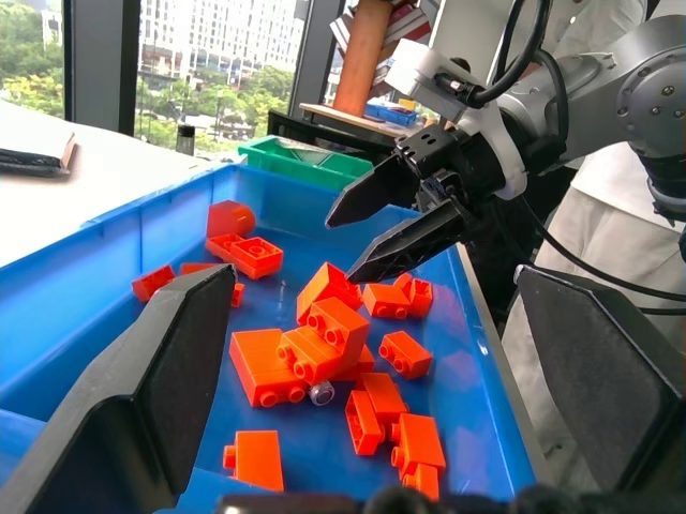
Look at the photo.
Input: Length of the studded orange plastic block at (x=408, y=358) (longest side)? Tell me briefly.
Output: It's 36 mm long.
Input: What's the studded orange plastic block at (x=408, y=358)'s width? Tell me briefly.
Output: Something like 23 mm.
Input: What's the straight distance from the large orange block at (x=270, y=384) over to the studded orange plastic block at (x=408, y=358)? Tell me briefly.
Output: Roughly 95 mm.
